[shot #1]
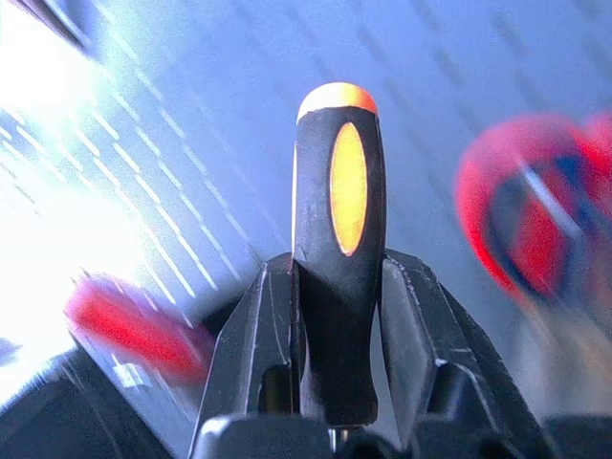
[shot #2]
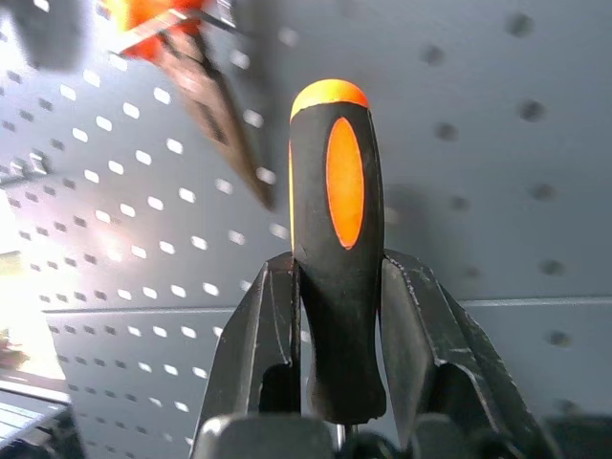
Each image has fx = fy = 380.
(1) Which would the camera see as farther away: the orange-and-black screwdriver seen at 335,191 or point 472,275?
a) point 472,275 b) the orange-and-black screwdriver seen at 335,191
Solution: a) point 472,275
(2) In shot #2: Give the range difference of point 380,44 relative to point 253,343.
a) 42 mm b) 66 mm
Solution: b) 66 mm
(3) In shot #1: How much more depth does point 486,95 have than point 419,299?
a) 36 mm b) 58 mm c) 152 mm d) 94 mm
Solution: d) 94 mm
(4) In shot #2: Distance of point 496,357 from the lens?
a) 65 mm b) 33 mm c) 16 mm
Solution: a) 65 mm
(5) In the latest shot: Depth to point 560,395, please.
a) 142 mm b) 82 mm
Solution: a) 142 mm
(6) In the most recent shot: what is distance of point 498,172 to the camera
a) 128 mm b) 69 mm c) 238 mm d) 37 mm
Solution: a) 128 mm
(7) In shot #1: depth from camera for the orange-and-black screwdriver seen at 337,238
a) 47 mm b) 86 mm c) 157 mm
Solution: b) 86 mm
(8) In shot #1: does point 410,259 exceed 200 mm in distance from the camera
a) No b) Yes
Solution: a) No
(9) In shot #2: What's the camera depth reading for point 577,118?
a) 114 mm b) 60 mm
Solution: a) 114 mm
